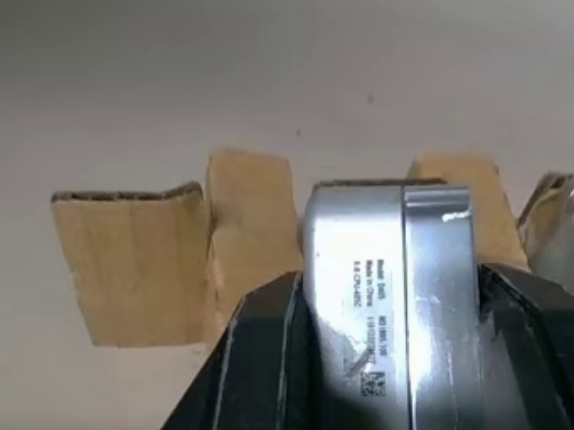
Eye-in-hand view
(1) Given 10 centimetres, is the surface at (345, 113) nearer the camera than that? Answer yes or no.
Solution: No.
(2) how far is it the surface at (345, 113) to the surface at (223, 395)
Solution: Around 13.8 centimetres.
(3) Along the viewing direction, how far away is the surface at (455, 150)?
Solution: Around 19.3 centimetres.
(4) The surface at (85, 280) and the surface at (217, 415): which is further from the camera?
Solution: The surface at (85, 280).
(5) What depth does the camera see the surface at (559, 366) at?
Solution: Around 6.5 centimetres.
(6) Depth check: which is nearer the camera, the surface at (223, 395) or the surface at (106, 393)?
Solution: The surface at (223, 395).
